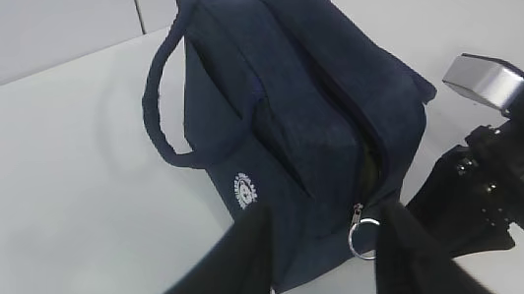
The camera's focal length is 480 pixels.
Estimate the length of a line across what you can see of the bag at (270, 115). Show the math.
Physical span ~ 17.3 cm
Edge pixels: (215, 183), (350, 21)
Apparent span = sqrt((350 - 215)**2 + (183 - 21)**2) = 211 px
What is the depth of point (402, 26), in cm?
67.9
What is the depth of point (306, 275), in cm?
37.9
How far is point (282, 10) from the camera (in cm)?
36.4
